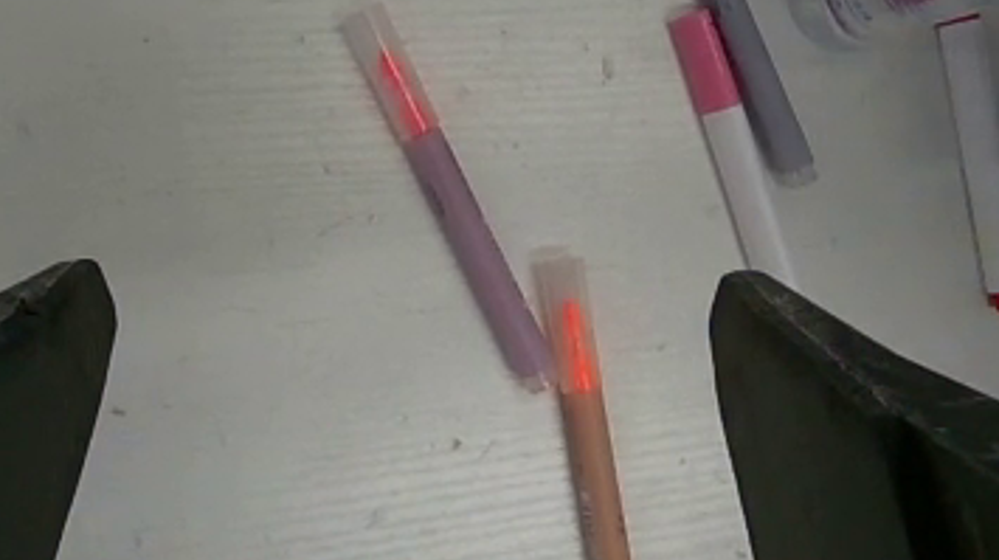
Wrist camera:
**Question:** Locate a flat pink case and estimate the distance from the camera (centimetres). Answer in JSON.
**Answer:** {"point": null, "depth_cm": null}

**Question:** Can you see the thin purple pen? Answer in JSON.
**Answer:** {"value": true}

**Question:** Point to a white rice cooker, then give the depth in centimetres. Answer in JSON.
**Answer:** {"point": null, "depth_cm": null}

